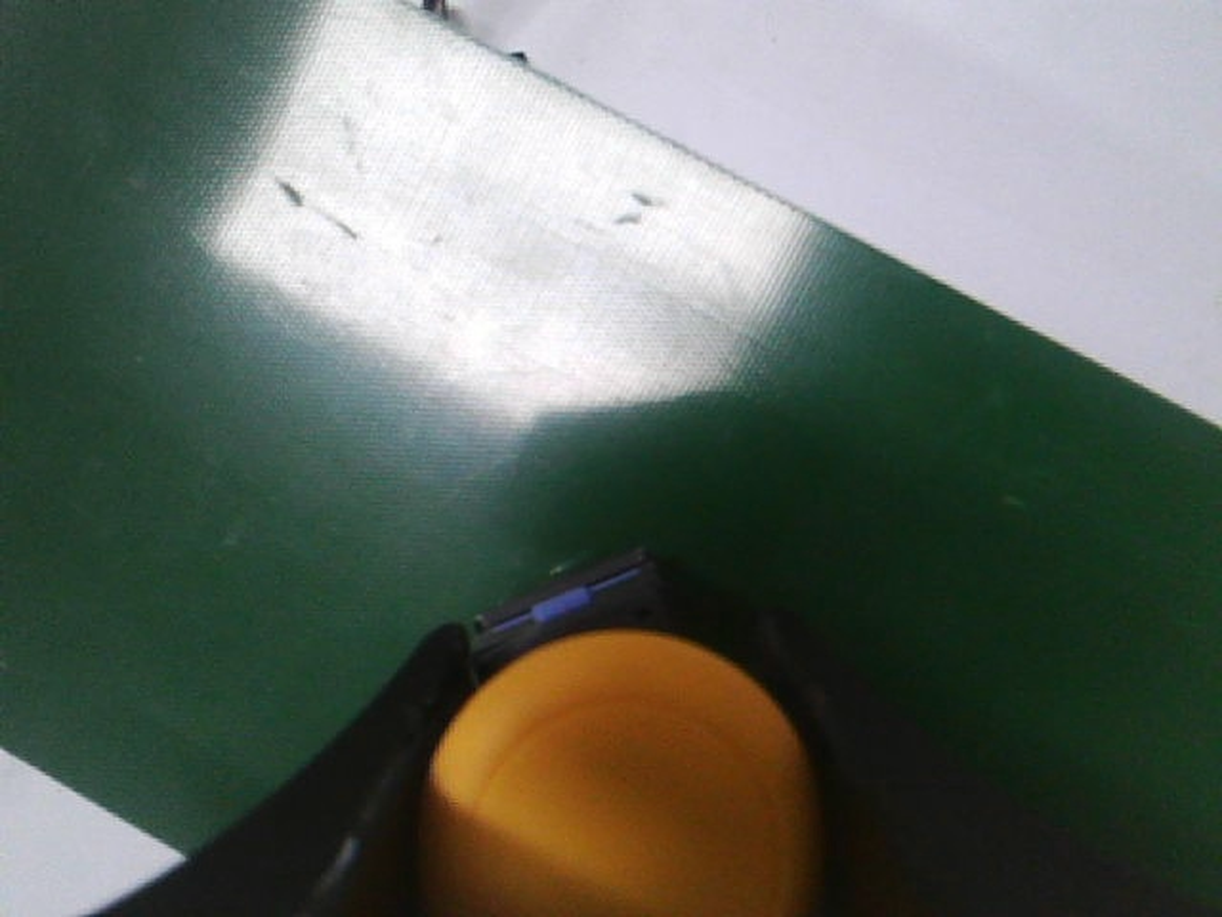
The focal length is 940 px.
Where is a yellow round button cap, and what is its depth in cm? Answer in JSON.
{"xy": [621, 774], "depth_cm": 8.2}
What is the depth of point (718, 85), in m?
0.23
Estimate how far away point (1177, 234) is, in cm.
23.0
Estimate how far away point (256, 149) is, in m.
0.16
